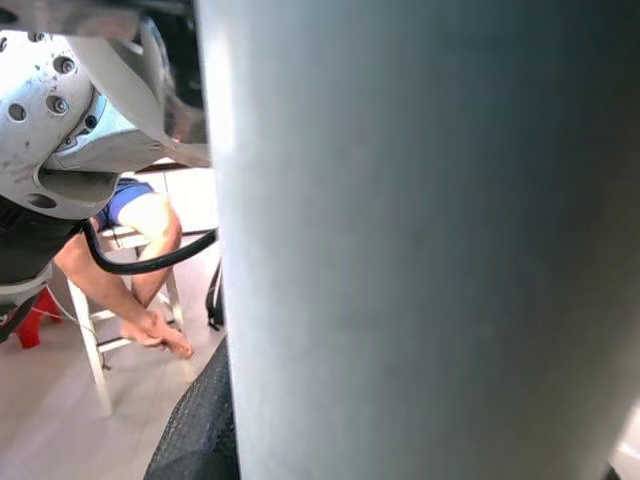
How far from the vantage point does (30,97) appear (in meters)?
0.14

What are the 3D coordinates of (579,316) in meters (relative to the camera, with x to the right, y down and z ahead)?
(0.033, 0.011, 0.052)

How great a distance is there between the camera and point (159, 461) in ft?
0.21

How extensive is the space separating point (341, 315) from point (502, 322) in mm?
20

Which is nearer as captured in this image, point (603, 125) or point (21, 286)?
point (603, 125)

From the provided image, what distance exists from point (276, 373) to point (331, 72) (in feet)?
0.14

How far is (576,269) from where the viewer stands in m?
0.05

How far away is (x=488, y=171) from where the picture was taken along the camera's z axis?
0.146 feet

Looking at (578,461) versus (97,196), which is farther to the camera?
(97,196)

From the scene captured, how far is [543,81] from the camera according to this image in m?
0.04

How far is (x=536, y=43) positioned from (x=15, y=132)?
0.17 metres

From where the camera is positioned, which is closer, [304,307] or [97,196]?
[304,307]

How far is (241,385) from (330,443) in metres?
0.02

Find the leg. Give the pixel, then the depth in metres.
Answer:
[419,251], 0.048 metres

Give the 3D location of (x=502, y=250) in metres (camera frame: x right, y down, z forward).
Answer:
(0.021, 0.002, 0.048)

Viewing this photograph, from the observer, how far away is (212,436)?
64 mm

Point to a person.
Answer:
(155, 282)

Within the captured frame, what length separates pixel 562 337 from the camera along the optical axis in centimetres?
5.3

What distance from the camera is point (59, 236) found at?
203 mm
